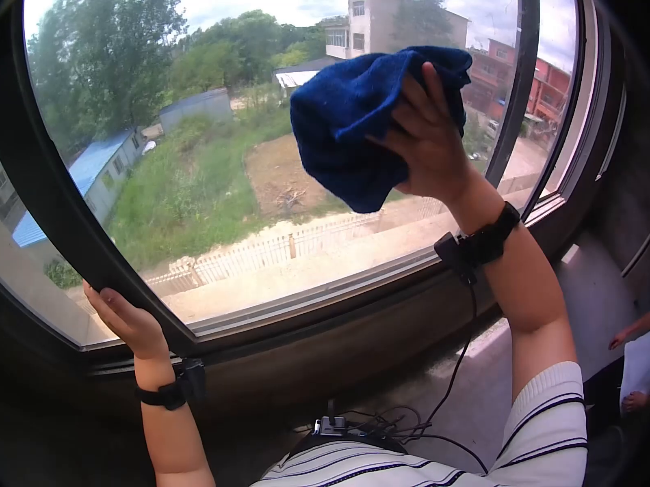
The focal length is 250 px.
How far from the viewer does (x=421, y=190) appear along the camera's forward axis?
23.8cm

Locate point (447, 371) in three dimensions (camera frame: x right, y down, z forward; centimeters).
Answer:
(84.0, 84.0, 136.4)

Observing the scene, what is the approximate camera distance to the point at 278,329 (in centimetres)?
40.8

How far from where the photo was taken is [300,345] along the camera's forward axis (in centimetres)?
49.0

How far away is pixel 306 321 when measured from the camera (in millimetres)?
419

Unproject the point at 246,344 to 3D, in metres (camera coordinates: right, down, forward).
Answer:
(-0.136, 0.179, 0.401)

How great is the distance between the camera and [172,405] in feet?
0.764

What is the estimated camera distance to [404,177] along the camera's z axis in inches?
8.65

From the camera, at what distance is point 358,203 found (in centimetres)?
21.6

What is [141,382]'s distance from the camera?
22.5 centimetres

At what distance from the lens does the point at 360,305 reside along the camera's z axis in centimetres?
45.0

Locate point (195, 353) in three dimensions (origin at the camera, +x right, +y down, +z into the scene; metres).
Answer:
(-0.228, 0.200, 0.375)
